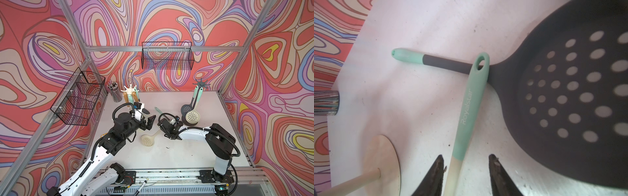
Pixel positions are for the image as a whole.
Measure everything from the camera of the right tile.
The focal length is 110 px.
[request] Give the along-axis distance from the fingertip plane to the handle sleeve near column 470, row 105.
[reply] 3.8 cm.
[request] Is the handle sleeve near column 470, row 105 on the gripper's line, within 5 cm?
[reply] yes
